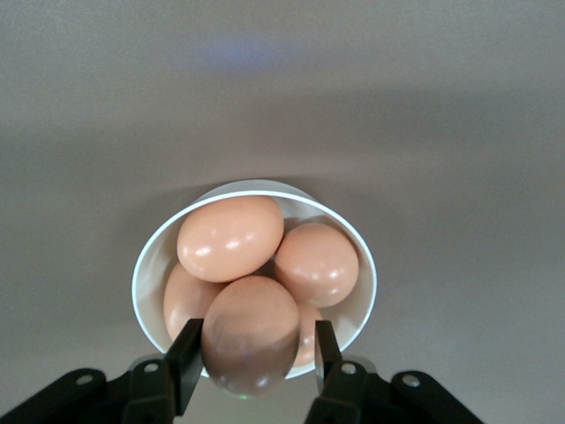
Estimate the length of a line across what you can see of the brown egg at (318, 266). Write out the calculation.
Real span ≈ 4.1 cm
Opposite edges: (289, 231), (344, 297)
Span in pixels = sqrt((344 - 289)^2 + (297 - 231)^2) = 86 px
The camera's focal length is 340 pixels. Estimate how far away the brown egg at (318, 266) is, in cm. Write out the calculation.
Depth = focal length * real span / span in pixels = 340 * 4.1 / 86 = 16.2 cm
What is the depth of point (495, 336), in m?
0.252
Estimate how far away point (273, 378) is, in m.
0.134
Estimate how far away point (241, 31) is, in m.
0.154
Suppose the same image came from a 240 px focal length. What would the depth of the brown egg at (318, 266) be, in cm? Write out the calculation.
Depth = focal length * real span / span in pixels = 240 * 4.1 / 86 = 11.4 cm
